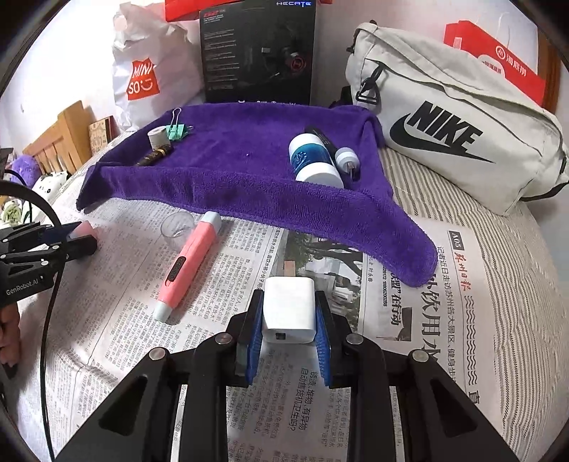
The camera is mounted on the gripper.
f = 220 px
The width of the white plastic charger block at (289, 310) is 2.5 centimetres.
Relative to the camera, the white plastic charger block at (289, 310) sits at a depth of 10.0 centimetres.
